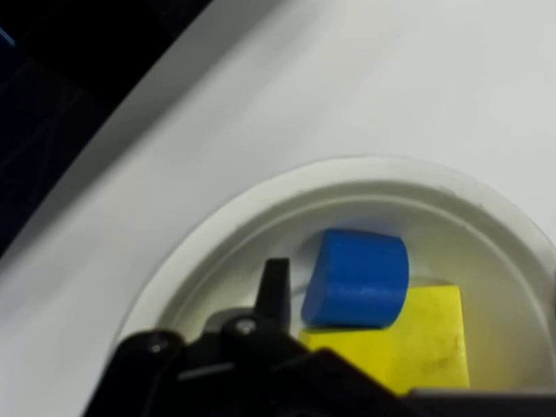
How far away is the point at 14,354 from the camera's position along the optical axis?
201 mm

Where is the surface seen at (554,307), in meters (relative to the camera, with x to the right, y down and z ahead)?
(0.092, 0.033, 0.160)

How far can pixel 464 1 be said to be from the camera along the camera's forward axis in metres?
0.203

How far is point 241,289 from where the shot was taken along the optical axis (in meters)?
0.185

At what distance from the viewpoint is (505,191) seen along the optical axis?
0.662 feet

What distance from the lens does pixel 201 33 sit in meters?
0.203

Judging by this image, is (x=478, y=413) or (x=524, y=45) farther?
(x=524, y=45)

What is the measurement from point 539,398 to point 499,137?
13.7 centimetres

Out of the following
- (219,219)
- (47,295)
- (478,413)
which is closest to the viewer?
(478,413)

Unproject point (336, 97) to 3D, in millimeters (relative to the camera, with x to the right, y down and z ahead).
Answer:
(24, -45, 203)

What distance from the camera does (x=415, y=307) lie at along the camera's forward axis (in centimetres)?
18.0

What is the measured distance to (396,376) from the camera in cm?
17.8

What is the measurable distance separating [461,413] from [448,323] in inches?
3.80

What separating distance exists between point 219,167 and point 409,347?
3.93 inches

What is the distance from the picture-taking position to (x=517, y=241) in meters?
0.160

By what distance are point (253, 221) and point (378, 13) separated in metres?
0.105

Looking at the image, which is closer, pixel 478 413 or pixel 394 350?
pixel 478 413

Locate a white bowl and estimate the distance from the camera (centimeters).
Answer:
(365,171), 15.9 centimeters
